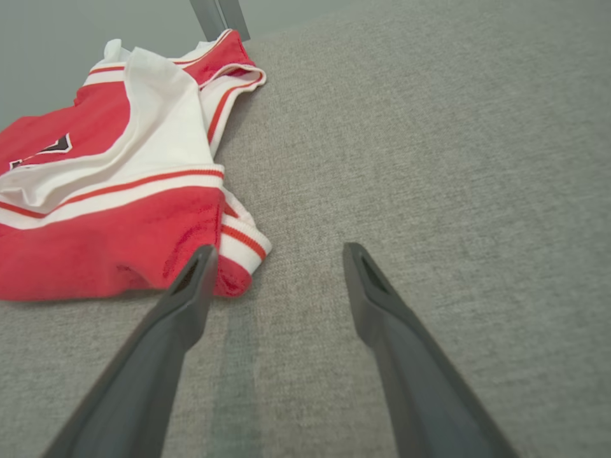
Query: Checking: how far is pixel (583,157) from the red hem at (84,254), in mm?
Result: about 203 mm
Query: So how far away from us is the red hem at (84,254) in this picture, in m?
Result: about 0.121 m
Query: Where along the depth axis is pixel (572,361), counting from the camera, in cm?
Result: about 9.3 cm
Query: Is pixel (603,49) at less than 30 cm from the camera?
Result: yes
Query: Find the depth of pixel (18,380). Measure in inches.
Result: about 4.5 in
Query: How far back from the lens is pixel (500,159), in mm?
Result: about 135 mm
